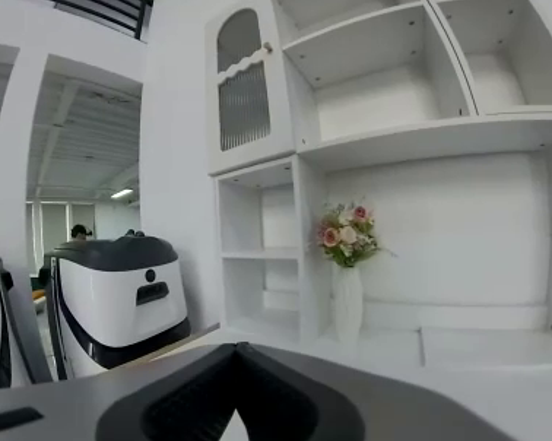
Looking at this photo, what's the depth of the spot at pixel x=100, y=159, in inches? 127.3 in
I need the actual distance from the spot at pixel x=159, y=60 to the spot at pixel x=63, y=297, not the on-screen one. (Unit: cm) 172.4 cm
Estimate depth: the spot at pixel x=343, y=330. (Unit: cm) 55.2 cm
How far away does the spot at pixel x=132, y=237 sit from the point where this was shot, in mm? 751 mm
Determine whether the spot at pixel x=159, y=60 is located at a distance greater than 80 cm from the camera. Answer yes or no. yes
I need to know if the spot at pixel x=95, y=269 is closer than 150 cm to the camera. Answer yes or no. yes
